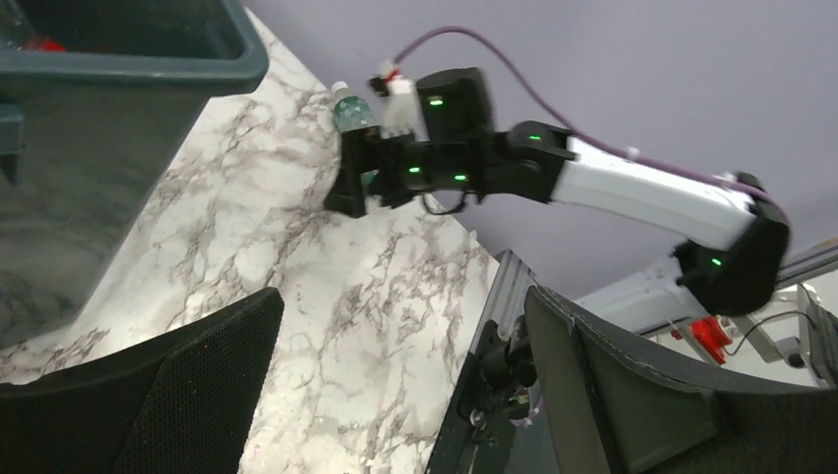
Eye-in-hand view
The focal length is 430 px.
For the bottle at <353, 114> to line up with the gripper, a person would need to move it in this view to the right.
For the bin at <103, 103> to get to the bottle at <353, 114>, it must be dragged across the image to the right.
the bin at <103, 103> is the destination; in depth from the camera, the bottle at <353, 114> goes closer
